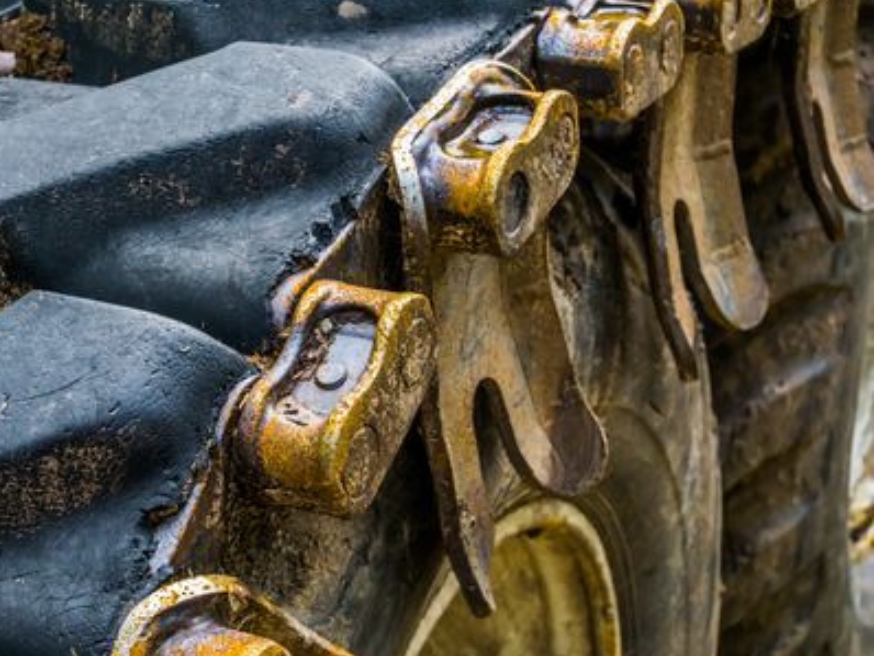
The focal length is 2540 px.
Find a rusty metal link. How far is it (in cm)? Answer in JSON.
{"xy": [490, 303], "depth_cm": 148.7}
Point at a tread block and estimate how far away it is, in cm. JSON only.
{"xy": [128, 189], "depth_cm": 134.9}
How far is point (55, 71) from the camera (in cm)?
161.0
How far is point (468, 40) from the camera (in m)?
1.508
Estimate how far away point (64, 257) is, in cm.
133.9
